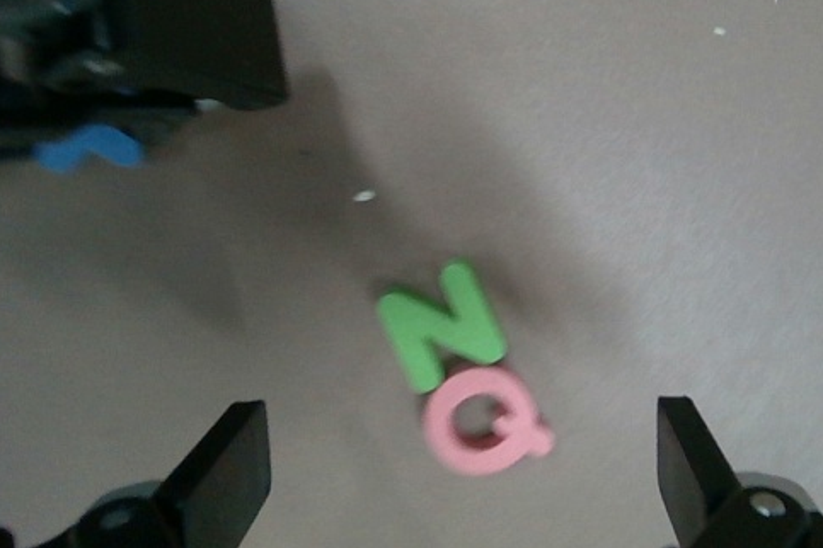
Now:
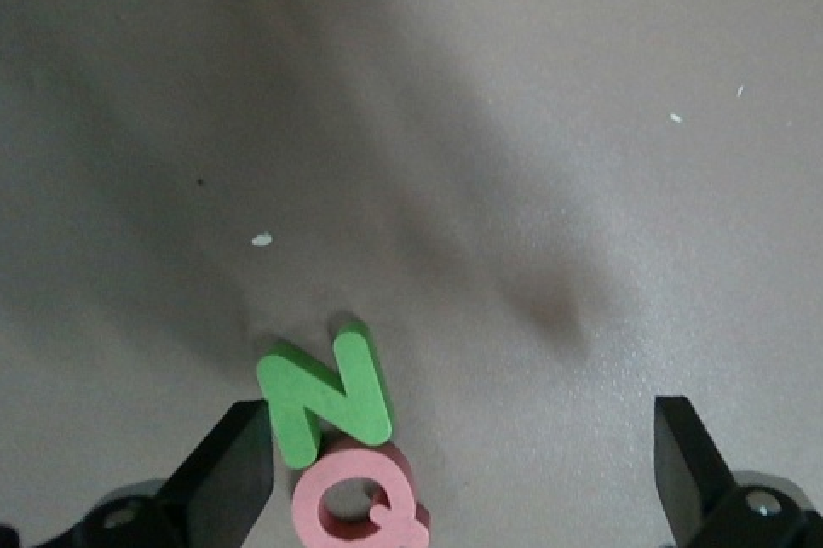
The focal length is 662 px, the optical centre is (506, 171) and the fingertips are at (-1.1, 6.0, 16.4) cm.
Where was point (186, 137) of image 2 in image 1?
[285, 114]
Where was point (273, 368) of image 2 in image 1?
[391, 306]
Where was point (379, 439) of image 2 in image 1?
[494, 358]
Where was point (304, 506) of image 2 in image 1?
[435, 425]
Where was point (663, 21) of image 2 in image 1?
out of view
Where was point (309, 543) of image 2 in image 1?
[444, 458]
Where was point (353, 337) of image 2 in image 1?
[456, 271]
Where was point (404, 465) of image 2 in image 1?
[520, 379]
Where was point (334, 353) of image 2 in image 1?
[441, 287]
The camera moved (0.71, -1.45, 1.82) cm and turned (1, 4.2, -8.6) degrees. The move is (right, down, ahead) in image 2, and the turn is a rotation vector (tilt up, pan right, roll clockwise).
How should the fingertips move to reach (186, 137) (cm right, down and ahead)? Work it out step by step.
Same point in image 1: (285, 114)
Lens distortion: small
With the camera's turn undone = (285, 114) rotated by (-1, -4.2, 8.6) degrees = (241, 87)
Disparity in x = 241 − 186 = 55 px
Pixels from centre = 241 − 506 = -265 px
Depth = (focal length × move right − pixels from centre × move ahead) ÷ disparity = (662 × 0.71 − (-265) × 1.82) ÷ 55 = (470.02 − (-482.3)) ÷ 55 = 952.32 ÷ 55 = 17.3 cm
Right of the camera = (x − centre x) × depth ÷ focal length = (186 − 506) × 17.3 ÷ 662 = -8.4 cm
Down from the camera = (y − centre y) × depth ÷ focal length = (137 − 171) × 17.3 ÷ 662 = -0.9 cm
From the fingertips = (right, down, depth) − fingertips = (-8.4, -0.9, 17.3) − (-1.1, 6.0, 16.4) = (-7.3, -6.9, 0.9) cm
Would the fingertips close on that exact spot? no
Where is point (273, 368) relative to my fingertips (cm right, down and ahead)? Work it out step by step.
Same point in image 1: (391, 306)
Lens distortion: small
With the camera's turn undone = (391, 306) rotated by (-1, -4.2, 8.6) degrees = (320, 298)
Disparity in y = 298 − 368 = -70 px
Pixels from centre = 298 − 171 = 127 px
Depth = (focal length × move down − pixels from centre × move ahead) ÷ disparity = (662 × (-1.45) − 127 × 1.82) ÷ (-70) = (-959.9 − 231.14) ÷ (-70) = -1191.04 ÷ (-70) = 17.0 cm
Right of the camera = (x − centre x) × depth ÷ focal length = (273 − 506) × 17.0 ÷ 662 = -6.0 cm
Down from the camera = (y − centre y) × depth ÷ focal length = (368 − 171) × 17.0 ÷ 662 = 5.1 cm
From the fingertips = (right, down, depth) − fingertips = (-6.0, 5.1, 17.0) − (-1.1, 6.0, 16.4) = (-4.9, -0.9, 0.6) cm
Would the fingertips close on that exact spot? maybe
